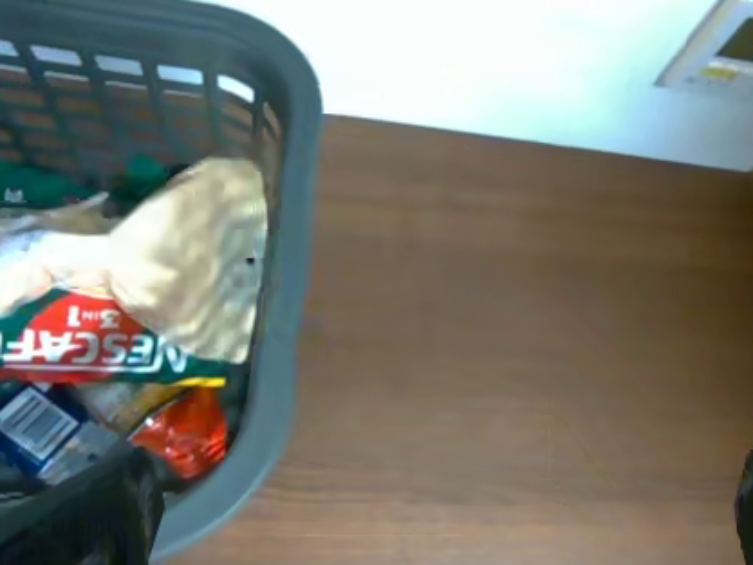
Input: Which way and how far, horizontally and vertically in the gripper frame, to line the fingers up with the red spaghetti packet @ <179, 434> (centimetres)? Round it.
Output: 20 to the left, then 23 down
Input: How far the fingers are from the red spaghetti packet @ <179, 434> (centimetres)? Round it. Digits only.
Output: 41
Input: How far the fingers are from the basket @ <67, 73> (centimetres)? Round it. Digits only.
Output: 41
